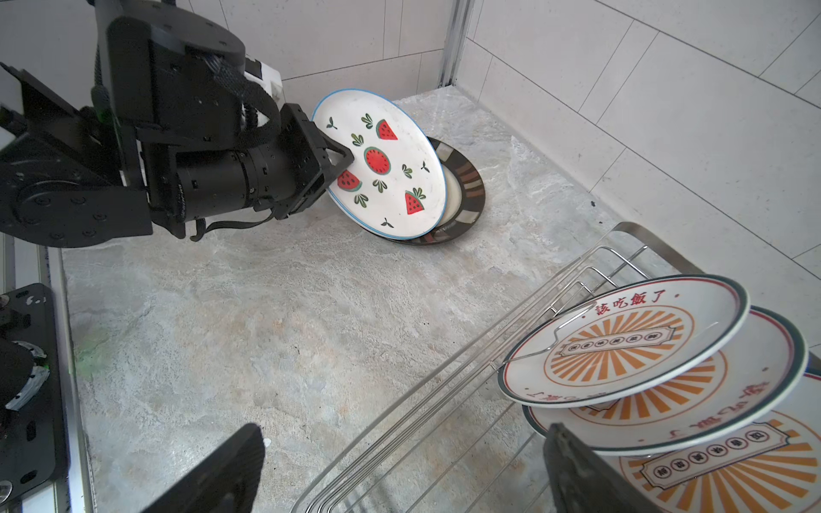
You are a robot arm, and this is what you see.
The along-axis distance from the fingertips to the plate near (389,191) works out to 33.0 cm.
